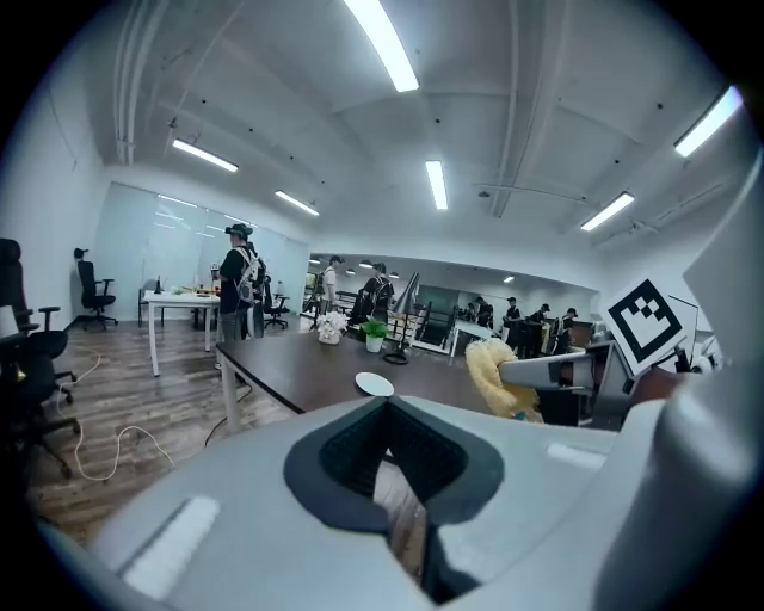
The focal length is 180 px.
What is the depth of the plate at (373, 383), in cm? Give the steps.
Actual span ≈ 13.1 cm
Opposite edges: (356, 384), (392, 384)
Span in the image = 392 − 356 = 36 px
Depth = focal length × actual span ÷ span in the image = 180 × 13.1 ÷ 36 = 65.5 cm
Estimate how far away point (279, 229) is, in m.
4.14
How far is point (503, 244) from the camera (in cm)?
336.3
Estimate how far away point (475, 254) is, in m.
3.62
